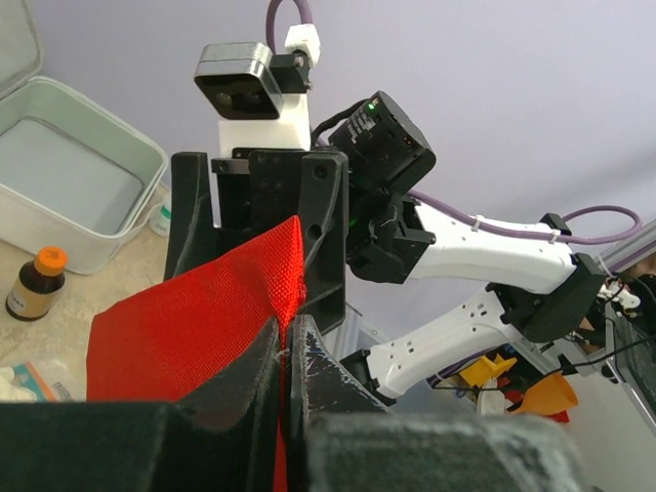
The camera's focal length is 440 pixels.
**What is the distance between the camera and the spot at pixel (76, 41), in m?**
Depth: 0.741 metres.

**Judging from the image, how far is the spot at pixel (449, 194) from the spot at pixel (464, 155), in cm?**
Best guess: 7.2 centimetres.

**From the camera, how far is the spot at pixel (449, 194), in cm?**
Its depth is about 76.6 centimetres.

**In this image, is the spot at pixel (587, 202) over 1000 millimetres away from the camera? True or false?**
False

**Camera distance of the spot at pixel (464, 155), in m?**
The spot at pixel (464, 155) sits about 0.727 metres away.

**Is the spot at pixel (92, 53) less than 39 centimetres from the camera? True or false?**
False

